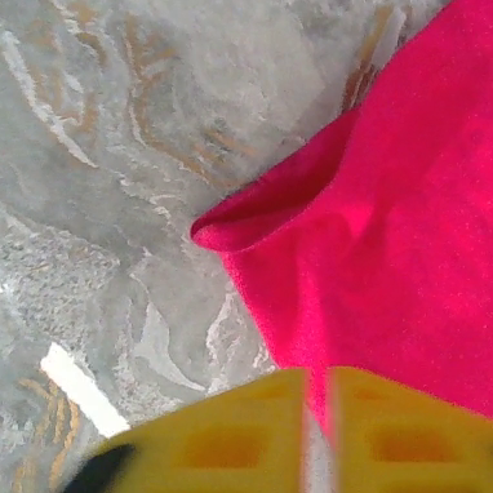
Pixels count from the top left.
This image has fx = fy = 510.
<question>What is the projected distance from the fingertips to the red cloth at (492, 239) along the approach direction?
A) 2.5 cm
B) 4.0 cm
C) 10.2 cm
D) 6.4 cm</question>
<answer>C) 10.2 cm</answer>
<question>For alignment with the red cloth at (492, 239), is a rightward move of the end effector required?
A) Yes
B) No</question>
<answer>A) Yes</answer>
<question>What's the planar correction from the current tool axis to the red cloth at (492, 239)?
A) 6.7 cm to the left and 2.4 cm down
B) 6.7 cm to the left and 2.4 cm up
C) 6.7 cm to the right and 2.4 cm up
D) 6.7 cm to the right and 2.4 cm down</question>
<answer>D) 6.7 cm to the right and 2.4 cm down</answer>
